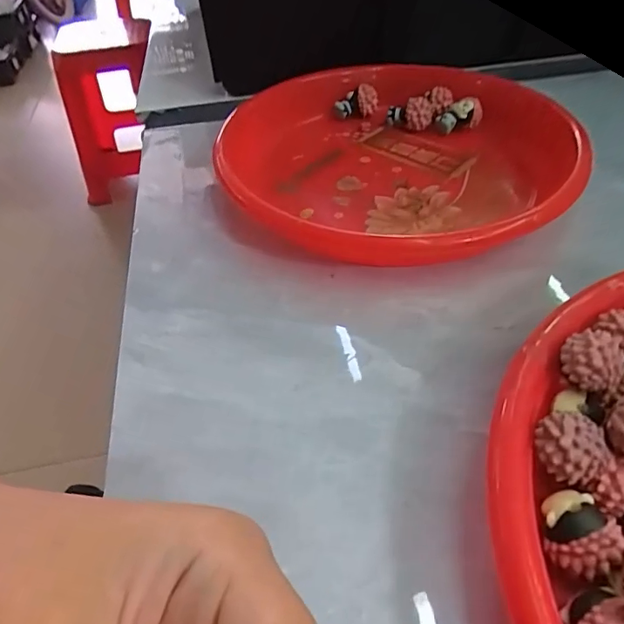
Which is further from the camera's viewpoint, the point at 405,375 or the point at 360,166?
the point at 360,166

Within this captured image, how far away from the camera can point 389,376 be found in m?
0.195

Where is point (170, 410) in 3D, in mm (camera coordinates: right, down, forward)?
(-55, 38, 192)

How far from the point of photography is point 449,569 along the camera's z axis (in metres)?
0.147

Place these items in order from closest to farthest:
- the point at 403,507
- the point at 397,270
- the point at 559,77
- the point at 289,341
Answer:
1. the point at 403,507
2. the point at 289,341
3. the point at 397,270
4. the point at 559,77

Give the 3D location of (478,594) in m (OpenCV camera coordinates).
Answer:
(0.047, 0.080, 0.141)

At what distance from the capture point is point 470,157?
0.991 ft

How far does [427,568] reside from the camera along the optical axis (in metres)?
0.148

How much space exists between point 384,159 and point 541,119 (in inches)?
3.82

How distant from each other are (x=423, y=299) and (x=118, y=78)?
2.172 m

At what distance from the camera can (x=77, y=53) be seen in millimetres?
1649

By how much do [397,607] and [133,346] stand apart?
0.142 metres

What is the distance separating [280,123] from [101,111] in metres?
1.905

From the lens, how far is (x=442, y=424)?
0.179m

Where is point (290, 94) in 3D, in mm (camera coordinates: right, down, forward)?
(-14, -144, 329)

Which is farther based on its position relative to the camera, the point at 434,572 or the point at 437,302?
the point at 437,302

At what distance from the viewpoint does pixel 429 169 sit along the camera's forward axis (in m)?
0.295

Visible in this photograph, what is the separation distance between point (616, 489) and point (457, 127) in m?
0.247

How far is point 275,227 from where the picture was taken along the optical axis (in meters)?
0.238

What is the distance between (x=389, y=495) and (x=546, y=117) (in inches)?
9.91

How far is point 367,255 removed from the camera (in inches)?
9.12

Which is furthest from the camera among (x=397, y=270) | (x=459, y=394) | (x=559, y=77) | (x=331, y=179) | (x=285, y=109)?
(x=559, y=77)

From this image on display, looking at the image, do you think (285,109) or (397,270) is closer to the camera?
(397,270)
